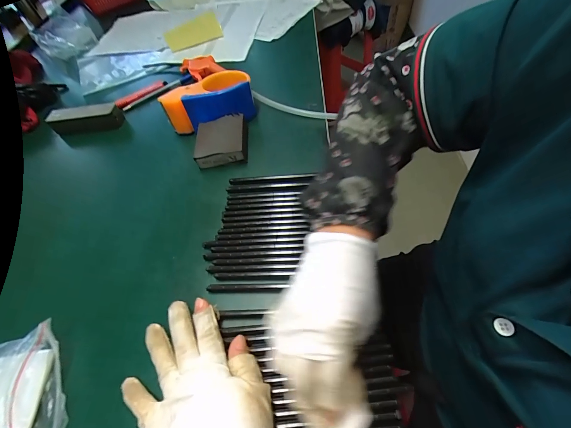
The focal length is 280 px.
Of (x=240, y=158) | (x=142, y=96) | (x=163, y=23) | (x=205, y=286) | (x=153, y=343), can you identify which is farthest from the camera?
(x=163, y=23)

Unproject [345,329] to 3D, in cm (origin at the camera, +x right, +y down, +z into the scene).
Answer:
(4.1, 7.8, 18.9)

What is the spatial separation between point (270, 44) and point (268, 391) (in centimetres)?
66.2

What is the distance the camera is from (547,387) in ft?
0.495

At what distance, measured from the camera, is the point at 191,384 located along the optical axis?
22.1 cm

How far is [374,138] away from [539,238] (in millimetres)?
132

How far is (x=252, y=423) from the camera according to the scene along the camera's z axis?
19.6 centimetres

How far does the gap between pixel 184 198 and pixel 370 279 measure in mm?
278

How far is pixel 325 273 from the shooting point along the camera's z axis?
219 mm

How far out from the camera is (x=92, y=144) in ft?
1.730

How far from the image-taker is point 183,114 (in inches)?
16.75

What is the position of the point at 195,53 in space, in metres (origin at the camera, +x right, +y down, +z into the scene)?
(-0.210, -0.378, 0.658)

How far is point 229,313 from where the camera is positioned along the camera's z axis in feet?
0.900

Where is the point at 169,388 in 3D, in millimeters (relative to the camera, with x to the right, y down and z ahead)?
(-96, 145, 232)

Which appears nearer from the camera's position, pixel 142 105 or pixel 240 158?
pixel 240 158

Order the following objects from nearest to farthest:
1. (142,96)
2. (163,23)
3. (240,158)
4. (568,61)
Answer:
(568,61) → (240,158) → (142,96) → (163,23)

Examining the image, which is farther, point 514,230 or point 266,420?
point 266,420

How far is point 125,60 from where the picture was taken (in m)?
0.703

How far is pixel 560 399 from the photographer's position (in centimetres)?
14.4

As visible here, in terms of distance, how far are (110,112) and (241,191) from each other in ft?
0.995

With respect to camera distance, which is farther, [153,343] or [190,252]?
[190,252]

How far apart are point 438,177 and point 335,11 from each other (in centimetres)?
106.6

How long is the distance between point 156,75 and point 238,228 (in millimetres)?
501
